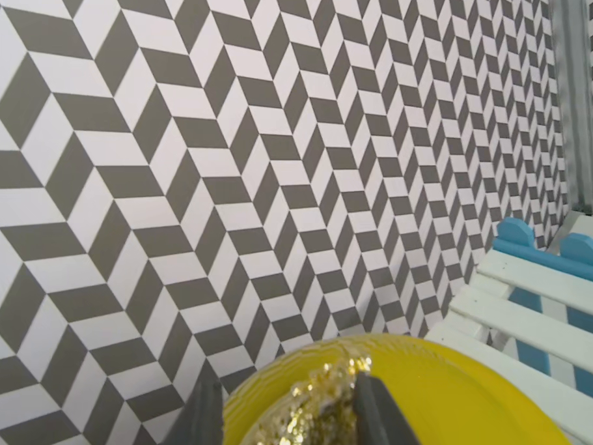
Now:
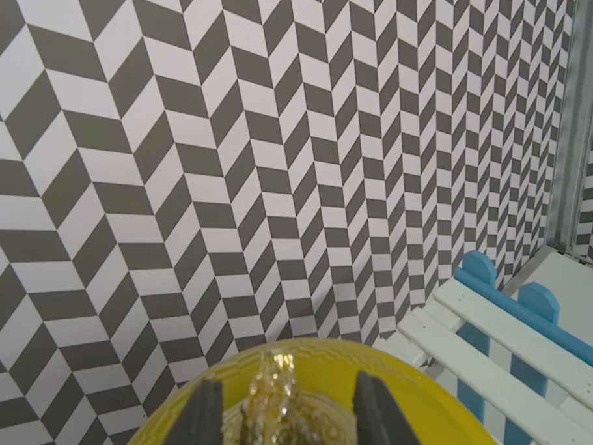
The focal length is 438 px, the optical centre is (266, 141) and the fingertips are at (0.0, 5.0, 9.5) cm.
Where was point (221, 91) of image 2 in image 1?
[236, 120]
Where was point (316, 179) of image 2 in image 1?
[338, 187]
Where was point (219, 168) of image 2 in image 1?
[246, 194]
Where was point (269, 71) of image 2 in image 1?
[275, 93]
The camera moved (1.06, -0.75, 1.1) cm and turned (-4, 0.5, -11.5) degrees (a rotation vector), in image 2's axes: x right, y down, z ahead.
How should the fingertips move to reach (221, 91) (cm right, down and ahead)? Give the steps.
Match in image 1: (236, 120)
Lens distortion: small
Corrected for the turn = (236, 120) rotated by (4, -0.5, 11.5) degrees = (240, 83)
Shift in x = 240 - 221 = 19 px
Pixels from centre = 240 - 266 = -26 px
Depth = (focal length × move right - pixels from centre × move ahead) / shift = (438 × 1.06 - (-26) × 1.1) / 19 = (464.28 - (-28.6)) / 19 = 492.88 / 19 = 25.9 cm
Right of the camera ≈ -2.6 cm
Down from the camera ≈ -2.8 cm
From the fingertips = (right, down, depth) - fingertips = (-2.6, -2.8, 25.9) - (0.0, 5.0, 9.5) = (-2.6, -7.8, 16.4) cm
Would closing now pinch that exact spot? no
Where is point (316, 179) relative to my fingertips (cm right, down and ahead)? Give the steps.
Match in image 1: (338, 187)
Lens distortion: small, but non-square pixels can throw off triangulation
Estimated depth ≈ 34.0 cm
Right of the camera ≈ 3.8 cm
Down from the camera ≈ 2.7 cm
From the fingertips = (right, down, depth) - fingertips = (3.8, 2.7, 34.0) - (0.0, 5.0, 9.5) = (3.8, -2.3, 24.5) cm
Would closing now pinch that exact spot? no
